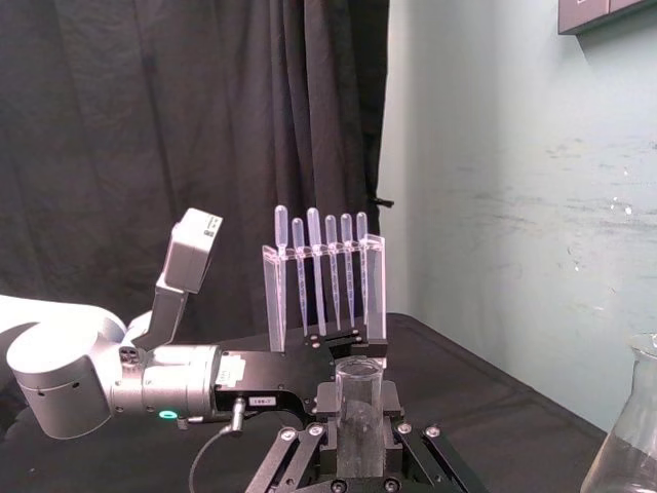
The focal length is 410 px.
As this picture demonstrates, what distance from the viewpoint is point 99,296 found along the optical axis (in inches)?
43.99

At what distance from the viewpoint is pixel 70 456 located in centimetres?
43.1

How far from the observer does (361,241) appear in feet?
1.787

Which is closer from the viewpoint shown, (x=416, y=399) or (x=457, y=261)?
(x=416, y=399)

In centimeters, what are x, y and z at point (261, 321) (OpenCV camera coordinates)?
(-20.7, 20.1, 117.5)

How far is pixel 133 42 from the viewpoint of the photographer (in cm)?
100.4

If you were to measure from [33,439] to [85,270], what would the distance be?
73.6 centimetres

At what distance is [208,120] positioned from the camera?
1.070 metres

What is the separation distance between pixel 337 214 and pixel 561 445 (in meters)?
0.588

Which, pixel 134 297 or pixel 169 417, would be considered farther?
pixel 134 297

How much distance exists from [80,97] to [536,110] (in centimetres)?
105.9

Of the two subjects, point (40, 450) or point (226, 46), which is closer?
point (40, 450)

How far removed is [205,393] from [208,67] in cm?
97.8

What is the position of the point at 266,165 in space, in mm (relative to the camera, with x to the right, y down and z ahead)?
(-173, -227, 1054)

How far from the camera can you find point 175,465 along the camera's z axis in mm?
406

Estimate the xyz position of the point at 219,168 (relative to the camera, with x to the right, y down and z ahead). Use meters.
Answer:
(-0.309, -0.229, 1.098)

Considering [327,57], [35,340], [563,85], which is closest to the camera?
[35,340]

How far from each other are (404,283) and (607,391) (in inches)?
26.91

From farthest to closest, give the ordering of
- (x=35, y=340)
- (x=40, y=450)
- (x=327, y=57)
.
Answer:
(x=327, y=57) → (x=40, y=450) → (x=35, y=340)

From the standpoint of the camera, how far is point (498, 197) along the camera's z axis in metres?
0.877

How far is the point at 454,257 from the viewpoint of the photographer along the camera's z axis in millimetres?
1053

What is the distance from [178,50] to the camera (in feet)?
3.361

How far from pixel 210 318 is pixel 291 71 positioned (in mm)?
711
